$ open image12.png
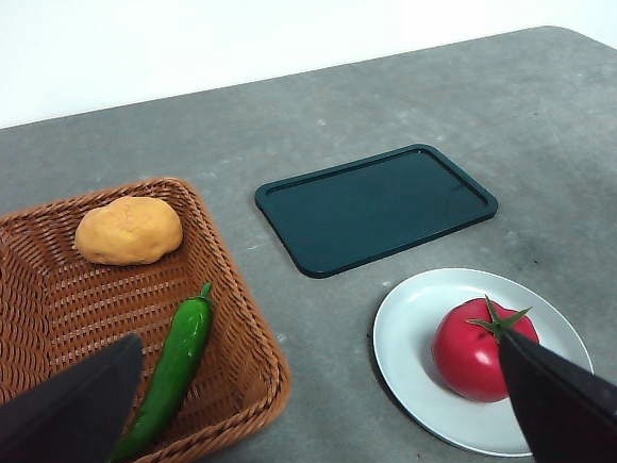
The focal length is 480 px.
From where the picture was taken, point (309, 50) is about 0.837 m away.
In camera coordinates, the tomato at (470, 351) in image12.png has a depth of 0.364 m.
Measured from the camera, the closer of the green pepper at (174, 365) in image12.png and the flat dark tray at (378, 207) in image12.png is the green pepper.
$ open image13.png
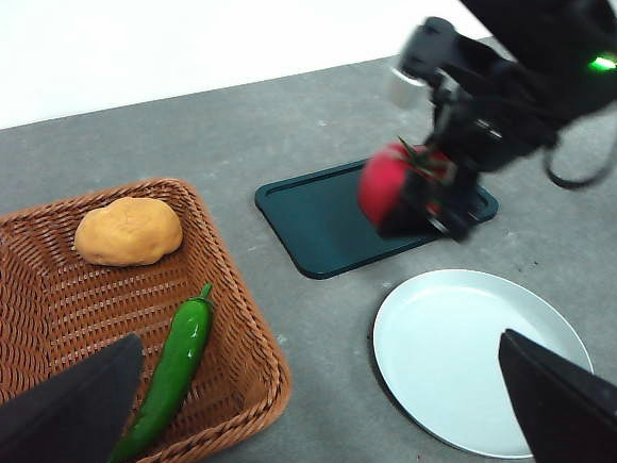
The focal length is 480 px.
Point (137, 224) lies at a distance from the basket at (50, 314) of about 0.110 m.
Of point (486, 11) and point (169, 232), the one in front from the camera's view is point (486, 11).
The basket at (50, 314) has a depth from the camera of 0.442 m.
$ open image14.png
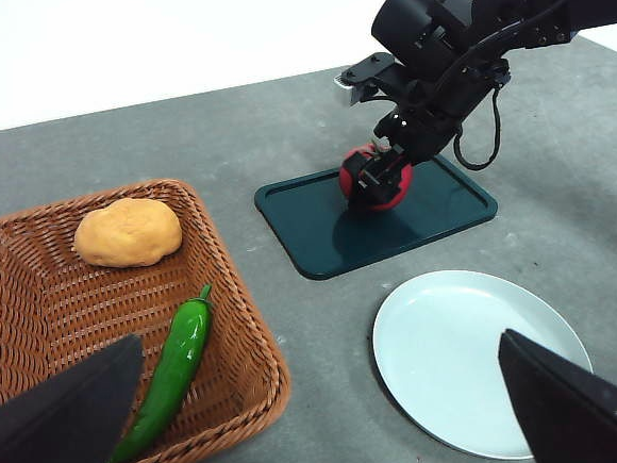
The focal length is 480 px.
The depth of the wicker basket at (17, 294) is 0.427 m.
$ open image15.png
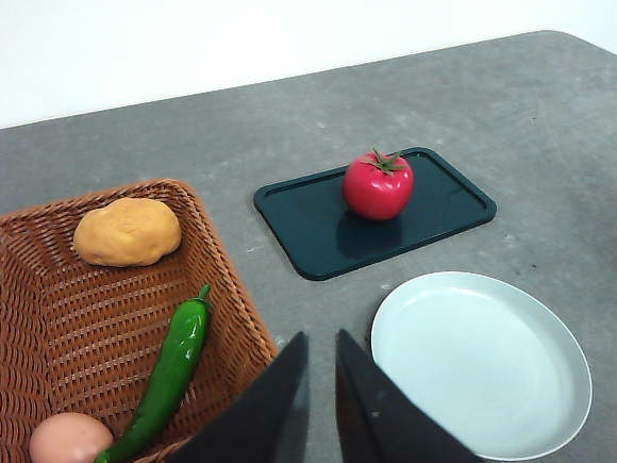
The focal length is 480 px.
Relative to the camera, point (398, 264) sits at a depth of 0.519 m.
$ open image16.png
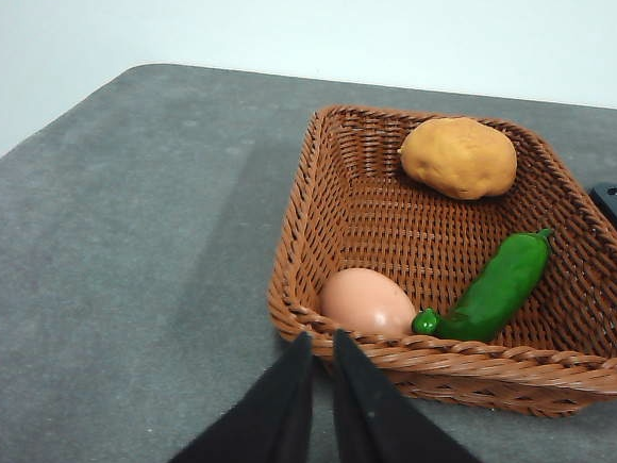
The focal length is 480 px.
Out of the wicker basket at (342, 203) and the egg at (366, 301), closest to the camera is the egg.
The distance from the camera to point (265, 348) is 0.272 m.
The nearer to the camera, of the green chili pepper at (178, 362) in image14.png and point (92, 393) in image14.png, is point (92, 393) in image14.png.
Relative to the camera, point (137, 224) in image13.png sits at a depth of 0.447 m.
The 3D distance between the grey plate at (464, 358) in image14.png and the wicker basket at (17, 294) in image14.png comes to 0.394 m.
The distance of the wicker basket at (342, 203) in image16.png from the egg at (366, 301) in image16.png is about 0.148 m.
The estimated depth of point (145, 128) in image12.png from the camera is 0.700 m.
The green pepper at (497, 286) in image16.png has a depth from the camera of 0.270 m.
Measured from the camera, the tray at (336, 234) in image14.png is 0.539 m away.
